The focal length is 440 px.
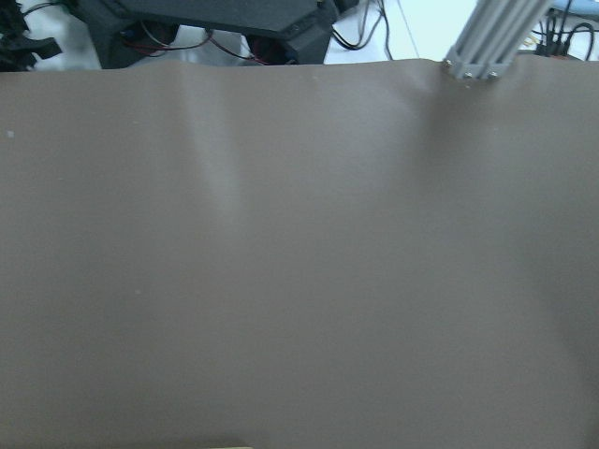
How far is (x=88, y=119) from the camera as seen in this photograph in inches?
16.56

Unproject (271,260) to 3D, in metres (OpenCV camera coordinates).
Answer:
(-0.025, 0.030, 0.391)

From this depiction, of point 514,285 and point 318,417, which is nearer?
point 318,417

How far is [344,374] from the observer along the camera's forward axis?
1.184 feet

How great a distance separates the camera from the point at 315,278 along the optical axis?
0.391 metres

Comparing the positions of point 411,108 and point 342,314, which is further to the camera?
point 411,108

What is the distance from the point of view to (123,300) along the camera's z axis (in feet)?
1.177

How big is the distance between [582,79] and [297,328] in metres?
0.485

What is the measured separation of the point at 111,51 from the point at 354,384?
52.5 cm

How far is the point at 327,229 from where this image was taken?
411mm

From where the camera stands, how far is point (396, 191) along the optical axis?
44.0cm

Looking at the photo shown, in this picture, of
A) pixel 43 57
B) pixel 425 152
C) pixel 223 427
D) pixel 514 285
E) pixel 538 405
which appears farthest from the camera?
pixel 43 57

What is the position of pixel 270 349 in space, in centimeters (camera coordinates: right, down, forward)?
(-2.4, 10.1, 36.1)

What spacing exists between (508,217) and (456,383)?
0.181 metres

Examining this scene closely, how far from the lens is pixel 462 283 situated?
41.0 centimetres

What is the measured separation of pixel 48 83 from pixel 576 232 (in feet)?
1.829

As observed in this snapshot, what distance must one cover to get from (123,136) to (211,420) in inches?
10.66

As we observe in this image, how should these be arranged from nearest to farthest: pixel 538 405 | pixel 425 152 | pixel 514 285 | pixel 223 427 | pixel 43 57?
1. pixel 223 427
2. pixel 538 405
3. pixel 514 285
4. pixel 425 152
5. pixel 43 57

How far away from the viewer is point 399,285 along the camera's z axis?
15.73 inches

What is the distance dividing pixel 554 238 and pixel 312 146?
265 millimetres

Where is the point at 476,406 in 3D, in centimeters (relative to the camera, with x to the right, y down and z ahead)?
(14.9, 15.1, 36.6)

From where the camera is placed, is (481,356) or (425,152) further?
(425,152)

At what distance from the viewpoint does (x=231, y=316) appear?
0.366 metres
